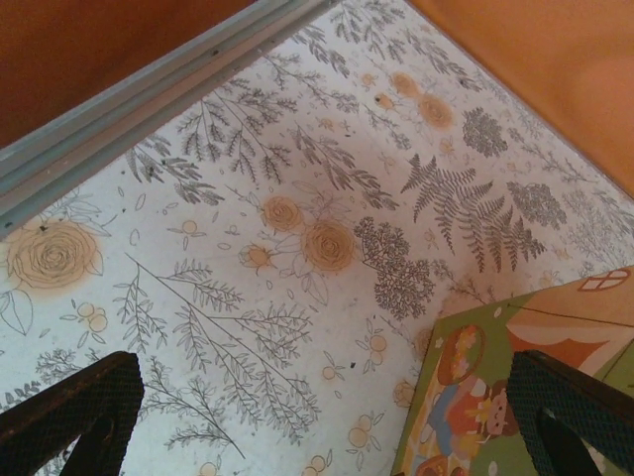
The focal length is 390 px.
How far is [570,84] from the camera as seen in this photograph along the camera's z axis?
0.440 metres

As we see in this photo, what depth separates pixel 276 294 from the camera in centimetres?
25.9

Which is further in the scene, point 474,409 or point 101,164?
point 101,164

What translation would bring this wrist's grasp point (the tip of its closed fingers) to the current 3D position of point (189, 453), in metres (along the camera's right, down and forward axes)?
(-0.071, 0.085, 0.113)

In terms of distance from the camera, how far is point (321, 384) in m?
0.247

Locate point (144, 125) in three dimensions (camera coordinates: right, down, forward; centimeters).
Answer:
(-12.3, -7.9, 27.3)

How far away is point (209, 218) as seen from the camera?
261 mm

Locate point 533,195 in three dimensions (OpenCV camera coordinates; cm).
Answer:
(21.8, -4.1, 38.7)

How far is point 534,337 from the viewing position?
19.2cm

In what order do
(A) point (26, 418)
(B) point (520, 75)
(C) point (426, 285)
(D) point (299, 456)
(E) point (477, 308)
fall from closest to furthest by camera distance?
(A) point (26, 418), (D) point (299, 456), (E) point (477, 308), (C) point (426, 285), (B) point (520, 75)

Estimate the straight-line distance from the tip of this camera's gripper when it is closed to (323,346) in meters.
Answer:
0.166

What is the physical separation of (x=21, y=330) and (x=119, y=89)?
0.190 metres

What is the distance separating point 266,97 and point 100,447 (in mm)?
283

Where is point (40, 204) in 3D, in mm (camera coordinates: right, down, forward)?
(-167, -19, 230)

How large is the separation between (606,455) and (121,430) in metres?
0.096

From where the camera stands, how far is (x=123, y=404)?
88 mm

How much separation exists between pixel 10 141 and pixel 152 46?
0.438 feet

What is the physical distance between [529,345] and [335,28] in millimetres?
331

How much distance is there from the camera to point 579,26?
0.400 meters

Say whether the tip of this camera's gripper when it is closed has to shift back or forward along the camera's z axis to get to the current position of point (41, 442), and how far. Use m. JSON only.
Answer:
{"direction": "back", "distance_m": 0.032}

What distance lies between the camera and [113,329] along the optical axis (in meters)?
0.218

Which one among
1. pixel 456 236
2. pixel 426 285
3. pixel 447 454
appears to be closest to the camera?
pixel 447 454

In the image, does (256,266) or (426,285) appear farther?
(426,285)

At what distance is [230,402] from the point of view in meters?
0.225

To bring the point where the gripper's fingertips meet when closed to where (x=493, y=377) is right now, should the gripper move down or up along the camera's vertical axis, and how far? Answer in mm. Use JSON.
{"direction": "down", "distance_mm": 41}

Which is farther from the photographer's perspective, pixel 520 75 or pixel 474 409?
pixel 520 75

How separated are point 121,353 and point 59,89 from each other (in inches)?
10.32
